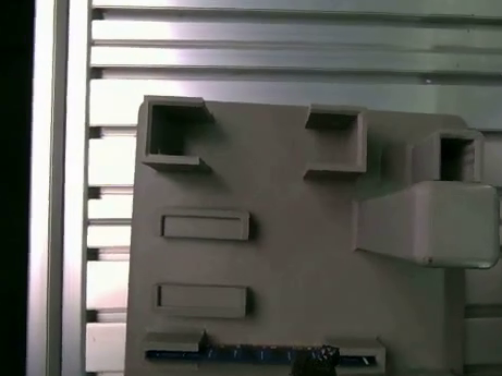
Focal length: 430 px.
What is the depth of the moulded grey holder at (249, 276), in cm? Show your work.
True size ≈ 21.4 cm
Opposite edges: (131, 261), (461, 279)
Apparent size = sqrt((461 - 131)^2 + (279 - 261)^2) = 330 px
Distance = focal length * true size / apparent size = 430 * 21.4 / 330 = 27.9 cm
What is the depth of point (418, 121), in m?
0.285
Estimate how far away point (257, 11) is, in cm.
28.9
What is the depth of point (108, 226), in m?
0.279
